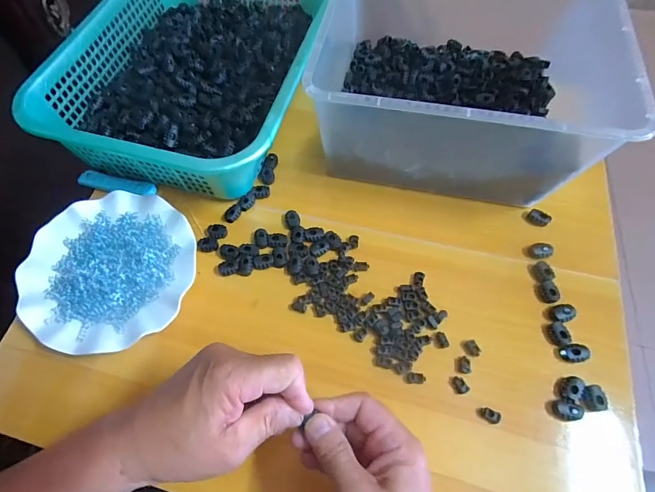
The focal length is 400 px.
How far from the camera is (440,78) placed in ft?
1.82

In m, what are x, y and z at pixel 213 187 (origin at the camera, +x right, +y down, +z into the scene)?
(-0.129, -0.065, 0.435)

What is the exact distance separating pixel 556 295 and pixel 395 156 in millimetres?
213

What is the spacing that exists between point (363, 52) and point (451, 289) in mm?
358

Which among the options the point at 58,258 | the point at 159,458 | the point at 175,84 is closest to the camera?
the point at 159,458

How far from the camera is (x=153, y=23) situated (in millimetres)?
573

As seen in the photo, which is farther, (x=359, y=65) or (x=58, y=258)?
(x=359, y=65)

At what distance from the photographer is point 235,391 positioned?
247 millimetres

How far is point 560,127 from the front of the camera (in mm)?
351

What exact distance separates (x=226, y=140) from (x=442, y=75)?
1.021 ft

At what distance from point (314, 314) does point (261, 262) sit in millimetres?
81

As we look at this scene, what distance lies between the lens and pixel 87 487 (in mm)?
231

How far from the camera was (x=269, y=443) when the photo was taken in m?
0.35

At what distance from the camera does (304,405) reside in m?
0.28

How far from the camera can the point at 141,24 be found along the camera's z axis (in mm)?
553

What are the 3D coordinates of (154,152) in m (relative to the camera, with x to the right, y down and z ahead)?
(-0.187, -0.100, 0.409)

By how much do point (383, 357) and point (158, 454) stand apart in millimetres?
219

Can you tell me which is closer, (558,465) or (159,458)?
(159,458)

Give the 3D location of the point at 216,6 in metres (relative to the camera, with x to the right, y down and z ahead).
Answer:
(-0.166, -0.355, 0.576)

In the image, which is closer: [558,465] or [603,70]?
[558,465]

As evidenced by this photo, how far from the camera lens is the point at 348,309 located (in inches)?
16.02

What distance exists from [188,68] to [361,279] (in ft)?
1.11

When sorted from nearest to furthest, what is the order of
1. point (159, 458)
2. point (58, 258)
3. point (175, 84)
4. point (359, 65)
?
1. point (159, 458)
2. point (58, 258)
3. point (175, 84)
4. point (359, 65)
